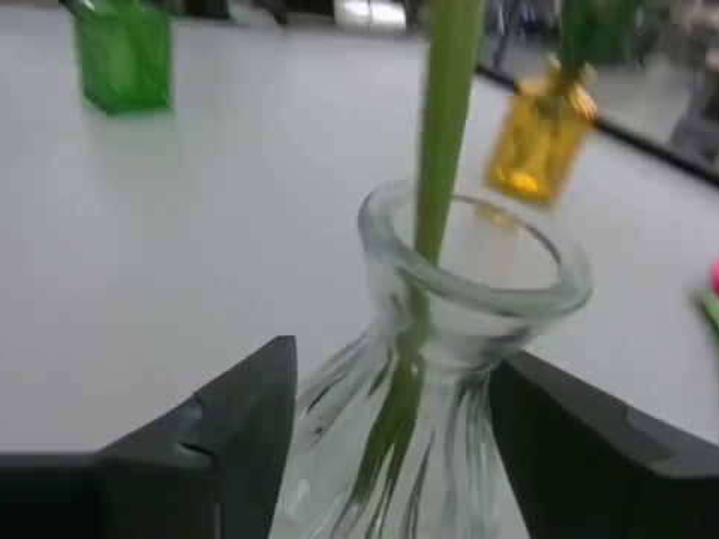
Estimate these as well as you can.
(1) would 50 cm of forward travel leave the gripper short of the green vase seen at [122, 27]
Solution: No.
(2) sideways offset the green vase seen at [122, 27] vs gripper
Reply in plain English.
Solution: About 16.2 cm left.
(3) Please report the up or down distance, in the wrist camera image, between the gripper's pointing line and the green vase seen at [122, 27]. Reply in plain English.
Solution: Should be 9.6 cm up.
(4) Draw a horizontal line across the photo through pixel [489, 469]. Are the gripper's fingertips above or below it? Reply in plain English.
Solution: In the photo, the gripper's fingertips are above pixel [489, 469].
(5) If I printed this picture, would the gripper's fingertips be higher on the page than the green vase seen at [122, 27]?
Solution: No.
